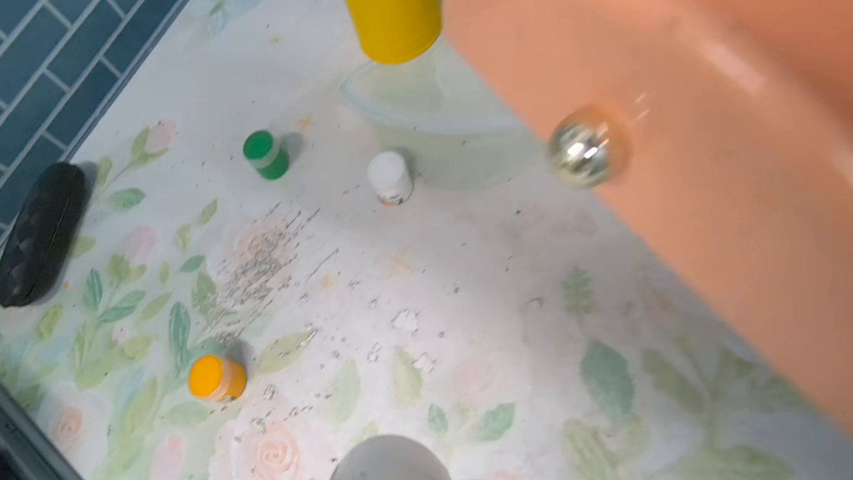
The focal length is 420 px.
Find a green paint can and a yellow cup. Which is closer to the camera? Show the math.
Green paint can: pixel (267, 155), depth ≈ 40.2 cm
Yellow cup: pixel (216, 375), depth ≈ 33.0 cm
Depths: 33.0 < 40.2
Closer: yellow cup
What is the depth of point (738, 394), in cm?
26.8
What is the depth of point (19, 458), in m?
0.379
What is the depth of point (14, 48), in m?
0.505
